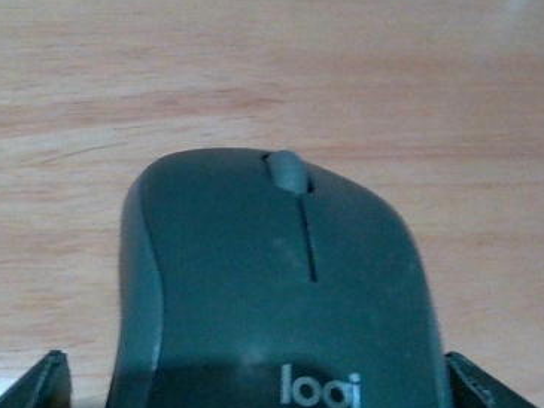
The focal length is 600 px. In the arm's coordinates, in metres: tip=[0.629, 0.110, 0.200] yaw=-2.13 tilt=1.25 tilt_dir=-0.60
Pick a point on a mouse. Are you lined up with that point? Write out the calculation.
Mouse: at (274, 267)
Spot straight below the gripper: (246, 375)
Error right in the picture ~ 0.001 m
Error up in the picture ~ 0.010 m
Picture right, in the arm's axes = (cos(yaw), sin(yaw)) = (cos(-2.13), sin(-2.13)) = (-0.531, -0.848)
Picture up, in the arm's axes = (-sin(yaw), cos(yaw)) = (0.848, -0.531)
Move = error right * picture right + error up * picture up = 0.001 * (-0.531, -0.848) + 0.010 * (0.848, -0.531) = (0.008, -0.006) m
New position = tip + move = (0.629, 0.110) + (0.008, -0.006) = (0.637, 0.104) m
Distance to move = sqrt(0.008**2 + (-0.006)**2) = 0.010 m
Lined up (within 0.02 m)? 0.010 < 0.02, so yes
